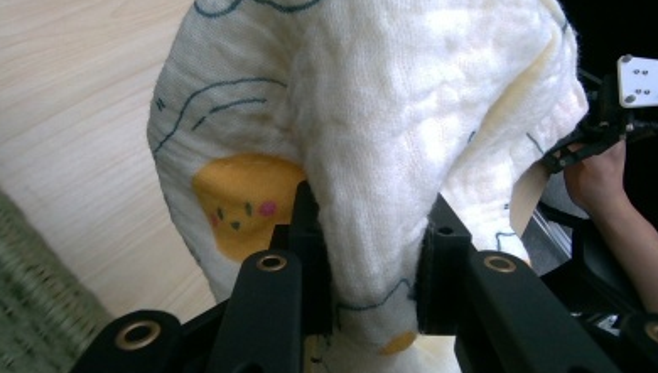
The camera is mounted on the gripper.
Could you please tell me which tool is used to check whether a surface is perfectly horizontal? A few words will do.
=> A spirit level
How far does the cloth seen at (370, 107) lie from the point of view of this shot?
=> 7.1 centimeters.
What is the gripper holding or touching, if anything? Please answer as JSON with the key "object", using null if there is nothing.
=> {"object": "cloth"}
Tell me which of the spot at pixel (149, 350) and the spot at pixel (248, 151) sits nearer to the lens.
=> The spot at pixel (149, 350).
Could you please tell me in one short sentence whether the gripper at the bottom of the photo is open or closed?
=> The gripper is partly open, with its jaws on either side of something.
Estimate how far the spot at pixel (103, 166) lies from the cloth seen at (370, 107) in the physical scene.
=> 24.4 centimeters.
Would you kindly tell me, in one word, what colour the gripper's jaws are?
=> Black
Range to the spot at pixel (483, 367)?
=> 6.8 centimeters.
